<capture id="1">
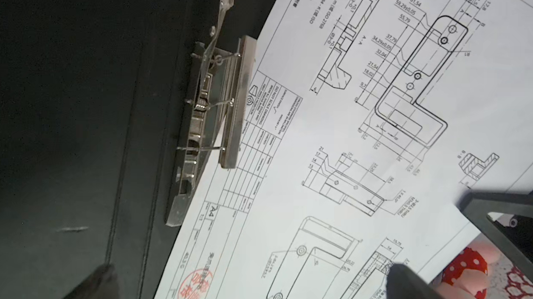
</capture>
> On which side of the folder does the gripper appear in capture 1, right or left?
right
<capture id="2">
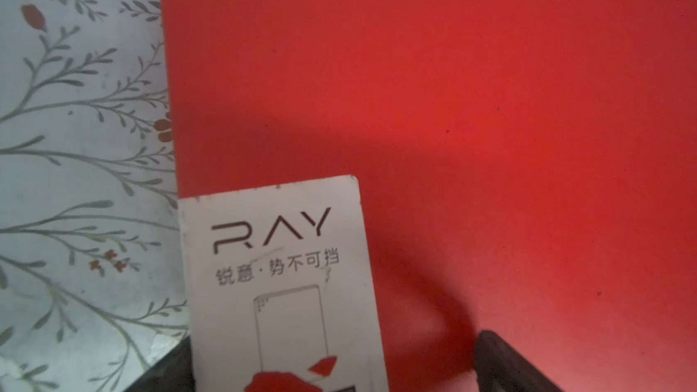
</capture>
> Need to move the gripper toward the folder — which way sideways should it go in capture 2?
right
